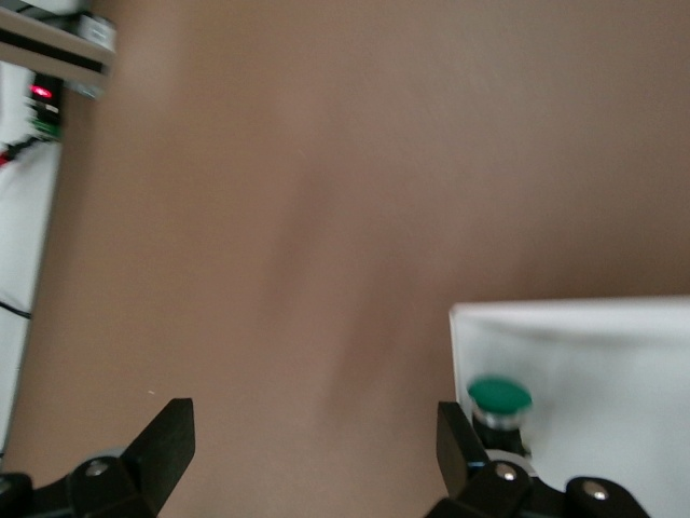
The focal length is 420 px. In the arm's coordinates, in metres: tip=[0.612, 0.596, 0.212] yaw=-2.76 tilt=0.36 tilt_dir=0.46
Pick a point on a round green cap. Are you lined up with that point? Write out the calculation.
Round green cap: at (497, 394)
Going straight down, the gripper lands at: (419, 295)
Offset right in the image ≈ 0.067 m
Offset up in the image ≈ -0.054 m
Image right, in the arm's axes = (cos(yaw), sin(yaw)) = (cos(-2.76), sin(-2.76)) = (-0.928, -0.372)
Image up, in the arm's axes = (-sin(yaw), cos(yaw)) = (0.372, -0.928)
Move = offset right × image right + offset up × image up = 0.067 × (-0.928, -0.372) + (-0.054) × (0.372, -0.928) = (-0.082, 0.025) m
Goal = tip + move = (0.612, 0.596) + (-0.082, 0.025) = (0.530, 0.621) m
Distance to move = √((-0.082)² + 0.025²) = 0.086 m
Lined up (within 0.02 m)? 0.086 ≥ 0.02, so no
